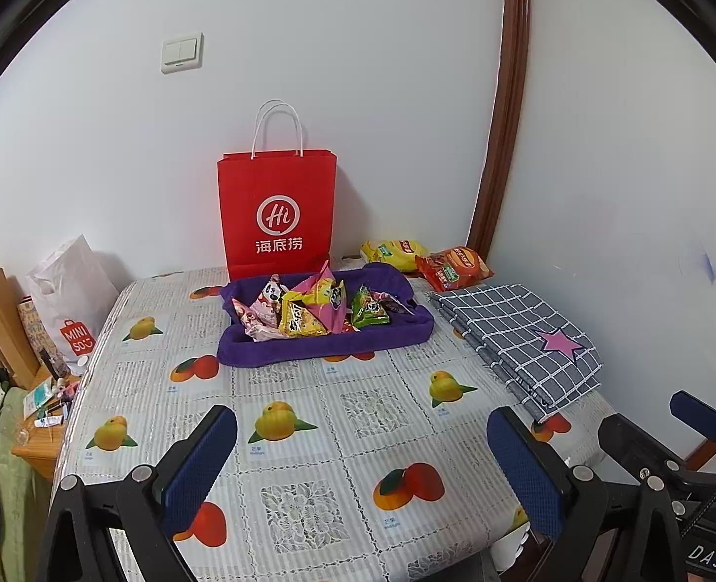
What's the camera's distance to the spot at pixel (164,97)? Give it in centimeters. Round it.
44
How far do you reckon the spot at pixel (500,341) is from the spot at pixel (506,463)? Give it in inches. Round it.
17
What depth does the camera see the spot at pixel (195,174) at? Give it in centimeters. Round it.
56
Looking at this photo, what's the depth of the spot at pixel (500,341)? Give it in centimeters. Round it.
47
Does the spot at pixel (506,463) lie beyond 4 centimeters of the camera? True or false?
True
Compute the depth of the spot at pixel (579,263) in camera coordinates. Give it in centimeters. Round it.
56
